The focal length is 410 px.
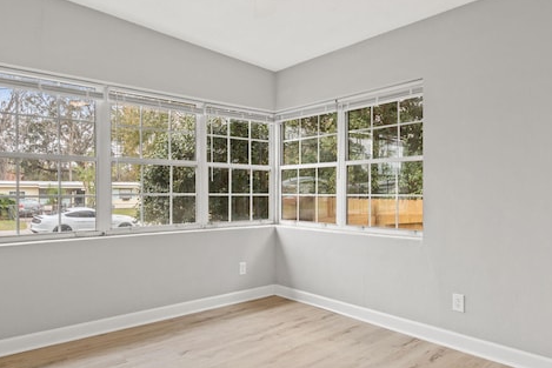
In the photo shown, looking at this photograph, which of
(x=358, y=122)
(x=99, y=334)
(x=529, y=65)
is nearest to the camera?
(x=529, y=65)

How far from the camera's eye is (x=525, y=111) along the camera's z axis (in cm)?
280

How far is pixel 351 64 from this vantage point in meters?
3.96

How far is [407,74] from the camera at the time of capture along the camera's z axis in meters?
3.50

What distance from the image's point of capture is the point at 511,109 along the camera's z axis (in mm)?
2867

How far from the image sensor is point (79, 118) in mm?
3471

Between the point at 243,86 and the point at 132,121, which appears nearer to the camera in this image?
the point at 132,121

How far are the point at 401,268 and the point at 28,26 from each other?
351 cm

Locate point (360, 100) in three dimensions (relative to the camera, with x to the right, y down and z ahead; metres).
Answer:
(0.82, -0.81, 3.99)

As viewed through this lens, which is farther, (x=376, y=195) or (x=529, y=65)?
(x=376, y=195)

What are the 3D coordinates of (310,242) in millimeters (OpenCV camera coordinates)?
(362, 623, 4361)

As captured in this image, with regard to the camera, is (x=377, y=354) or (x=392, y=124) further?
(x=392, y=124)

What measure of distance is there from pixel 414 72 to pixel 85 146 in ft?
9.29

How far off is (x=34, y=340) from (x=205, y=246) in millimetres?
1619

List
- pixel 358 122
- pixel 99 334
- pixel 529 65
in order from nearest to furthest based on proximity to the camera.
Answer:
pixel 529 65 → pixel 99 334 → pixel 358 122

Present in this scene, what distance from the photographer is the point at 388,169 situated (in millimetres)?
3755

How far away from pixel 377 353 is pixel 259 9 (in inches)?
101

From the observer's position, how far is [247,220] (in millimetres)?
4661

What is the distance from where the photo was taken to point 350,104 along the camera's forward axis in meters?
4.09

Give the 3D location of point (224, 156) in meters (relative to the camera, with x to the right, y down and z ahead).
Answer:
(-0.56, -0.29, 4.47)

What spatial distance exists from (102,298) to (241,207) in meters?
1.72

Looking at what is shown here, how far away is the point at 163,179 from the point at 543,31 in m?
3.25

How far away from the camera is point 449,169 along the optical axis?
3218mm
